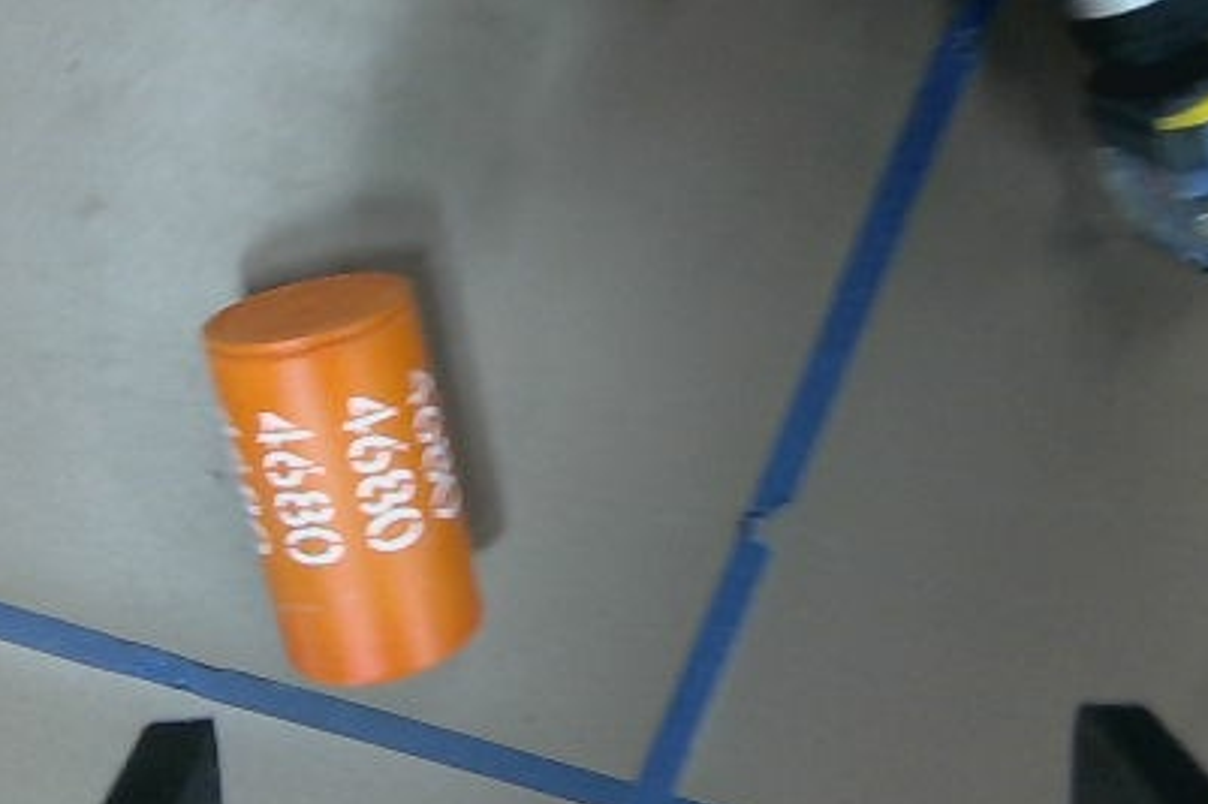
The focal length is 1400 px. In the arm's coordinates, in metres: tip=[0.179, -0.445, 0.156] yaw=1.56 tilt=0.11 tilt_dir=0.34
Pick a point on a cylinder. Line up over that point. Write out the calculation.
Cylinder: at (320, 365)
Going straight down, the gripper lands at: (553, 325)
Gap right in the image ≈ -0.050 m
Gap up in the image ≈ 0.004 m
Image right, in the arm's axes = (cos(yaw), sin(yaw)) = (cos(1.56), sin(1.56)) = (0.011, 1.000)
Image up, in the arm's axes = (-sin(yaw), cos(yaw)) = (-1.000, 0.011)
Move = gap right × image right + gap up × image up = -0.050 × (0.011, 1.000) + 0.004 × (-1.000, 0.011) = (-0.005, -0.050) m
Target = tip + move = (0.179, -0.445) + (-0.005, -0.050) = (0.174, -0.495) m
Distance to move = √((-0.005)² + (-0.050)²) = 0.050 m
Already lined up (within 0.02 m)? 0.050 ≥ 0.02, so no
